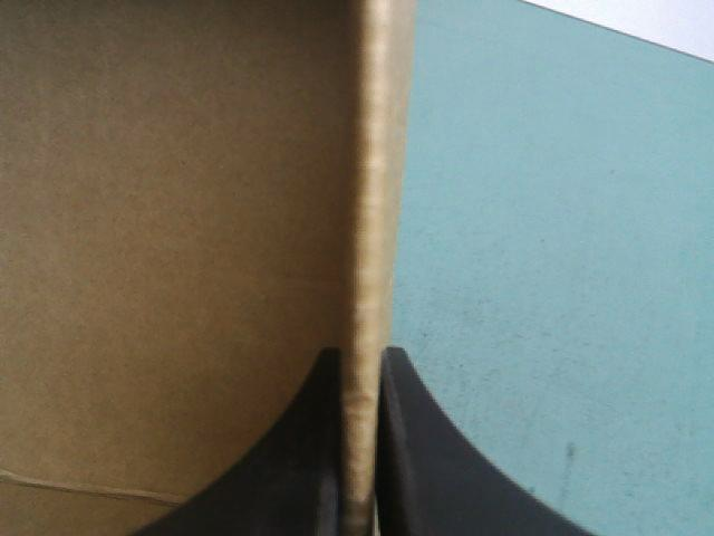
### How far does the camera sit from the spot at pixel (229,287)?
(A) 16.2 centimetres
(B) 34.4 centimetres
A

### What is the depth value of the spot at pixel (18,268)?
(A) 29.2 centimetres
(B) 16.8 centimetres
B

### Depth of the spot at pixel (579,250) from the viewer?
(A) 81.8 centimetres
(B) 41.5 centimetres
B

### As seen in the photo, which lies farther from the camera: the spot at pixel (553,214) or the spot at pixel (585,506)?
(A) the spot at pixel (585,506)
(B) the spot at pixel (553,214)
B

### Is the camera more than 90 centimetres away from the spot at pixel (653,246)?
(A) No
(B) Yes
A

### From this vantage point, how far off is the spot at pixel (556,384)?
(A) 180.6 centimetres
(B) 38.2 centimetres
(C) 392.8 centimetres
(D) 83.0 centimetres
B

